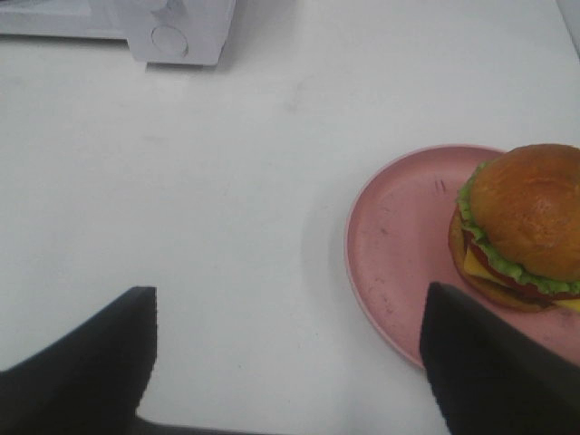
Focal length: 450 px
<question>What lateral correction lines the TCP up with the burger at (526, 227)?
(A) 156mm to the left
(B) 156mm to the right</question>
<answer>B</answer>
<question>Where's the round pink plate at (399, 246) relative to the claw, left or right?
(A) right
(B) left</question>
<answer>A</answer>
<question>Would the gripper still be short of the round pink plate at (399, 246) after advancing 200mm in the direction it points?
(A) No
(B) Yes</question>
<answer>B</answer>
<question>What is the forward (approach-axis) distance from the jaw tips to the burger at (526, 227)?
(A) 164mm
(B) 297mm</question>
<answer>A</answer>
